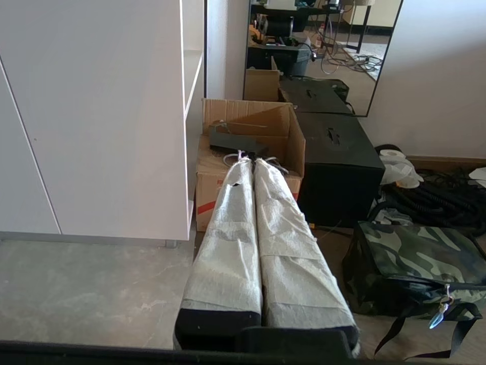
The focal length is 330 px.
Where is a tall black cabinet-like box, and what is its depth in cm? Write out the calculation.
Pixel: (345, 168)
Edge pixels: (304, 170), (384, 169)
Apparent span = sqrt((384 - 304)^2 + (170 - 169)^2) = 80 px
Physical span ≈ 23.3 cm
Distance from the camera = focal length * physical span / apparent span = 330 * 23.3 / 80 = 96.1 cm
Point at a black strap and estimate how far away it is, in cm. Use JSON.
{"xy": [464, 325], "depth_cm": 76.1}
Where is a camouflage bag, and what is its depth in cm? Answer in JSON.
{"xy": [421, 274], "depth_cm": 75.8}
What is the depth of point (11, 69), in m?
0.62
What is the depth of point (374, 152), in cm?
103.4
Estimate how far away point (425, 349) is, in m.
0.79
